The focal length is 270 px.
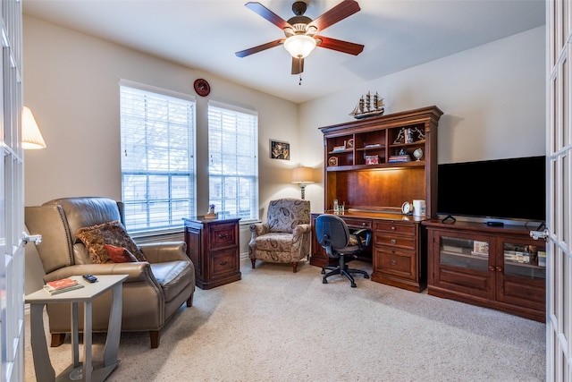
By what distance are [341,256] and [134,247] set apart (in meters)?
2.35

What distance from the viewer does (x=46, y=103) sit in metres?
2.66

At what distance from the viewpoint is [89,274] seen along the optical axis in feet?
6.34

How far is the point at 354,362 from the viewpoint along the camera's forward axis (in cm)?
187

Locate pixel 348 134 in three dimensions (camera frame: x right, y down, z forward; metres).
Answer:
(0.92, -0.83, 4.01)

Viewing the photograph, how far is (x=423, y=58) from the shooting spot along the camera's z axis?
3443 millimetres

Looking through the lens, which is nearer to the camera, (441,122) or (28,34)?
(28,34)

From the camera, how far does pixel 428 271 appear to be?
9.96ft

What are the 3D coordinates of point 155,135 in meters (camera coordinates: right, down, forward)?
(-1.64, -0.70, 3.41)

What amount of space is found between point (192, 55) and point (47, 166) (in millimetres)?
1972

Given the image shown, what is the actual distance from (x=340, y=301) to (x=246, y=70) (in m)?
3.15

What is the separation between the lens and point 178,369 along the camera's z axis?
181 cm

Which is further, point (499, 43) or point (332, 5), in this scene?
point (499, 43)

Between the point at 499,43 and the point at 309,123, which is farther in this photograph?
the point at 309,123

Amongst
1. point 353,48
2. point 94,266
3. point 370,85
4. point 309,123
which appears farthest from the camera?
point 309,123

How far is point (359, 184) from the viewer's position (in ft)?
14.1

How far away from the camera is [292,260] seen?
12.3ft

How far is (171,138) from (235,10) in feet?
5.82

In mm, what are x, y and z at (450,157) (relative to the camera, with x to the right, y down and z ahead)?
(2053, -414, 3398)

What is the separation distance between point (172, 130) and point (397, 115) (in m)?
2.91

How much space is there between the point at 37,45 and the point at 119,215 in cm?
180

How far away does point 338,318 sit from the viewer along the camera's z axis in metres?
2.50

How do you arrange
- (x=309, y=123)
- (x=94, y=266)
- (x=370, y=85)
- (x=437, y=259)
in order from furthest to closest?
(x=309, y=123)
(x=370, y=85)
(x=437, y=259)
(x=94, y=266)
